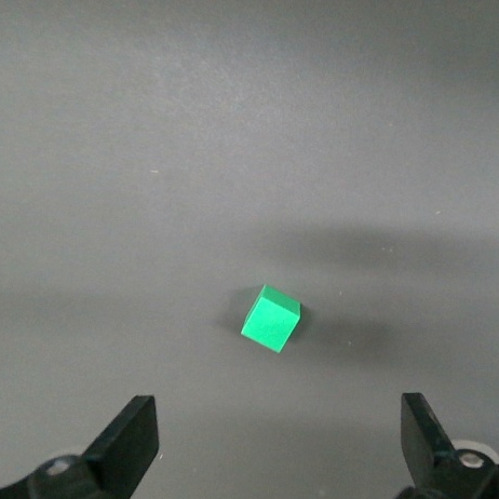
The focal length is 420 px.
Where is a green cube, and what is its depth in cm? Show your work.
Pixel: (270, 320)
Endpoints: (259, 344), (285, 295)
Apparent size = √((285 − 259)² + (344 − 295)²) = 55 px
Physical size ≈ 4.6 cm
Depth = focal length × physical size ÷ apparent size = 420 × 4.6 ÷ 55 = 35.1 cm
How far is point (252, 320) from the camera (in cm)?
32.5
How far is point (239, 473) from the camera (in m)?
0.398
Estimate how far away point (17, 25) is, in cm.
30.3
